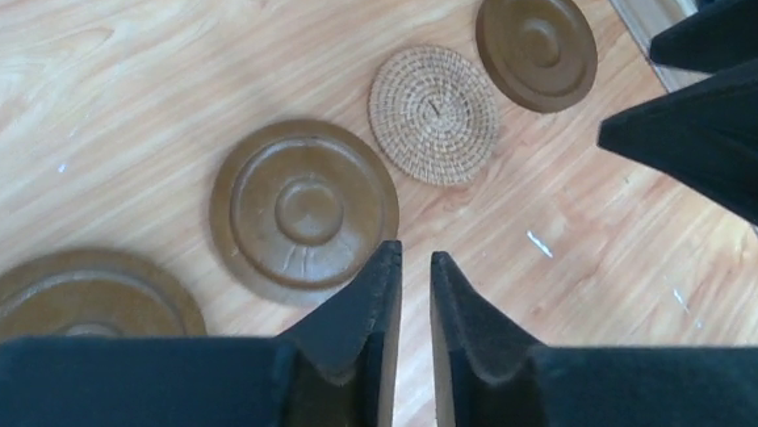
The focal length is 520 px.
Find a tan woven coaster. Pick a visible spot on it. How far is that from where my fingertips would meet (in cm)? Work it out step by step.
Where the fingertips would meet: at (413, 256), depth ~ 14.9 cm
Tan woven coaster: at (432, 112), depth ~ 34.9 cm
Ahead = object depth - fingertip depth = 34.9 - 14.9 = 20.0 cm
Right of the fingertips ~ 1.2 cm
Down from the fingertips ~ -7.3 cm
Total distance = sqrt(ahead**2 + right**2 + down**2) = sqrt(20.0**2 + 1.2**2 + (-7.3)**2) = 21.3 cm
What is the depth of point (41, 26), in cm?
26.5
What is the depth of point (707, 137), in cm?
17.1
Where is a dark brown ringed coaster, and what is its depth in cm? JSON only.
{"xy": [80, 292], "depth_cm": 24.3}
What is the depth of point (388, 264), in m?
0.12
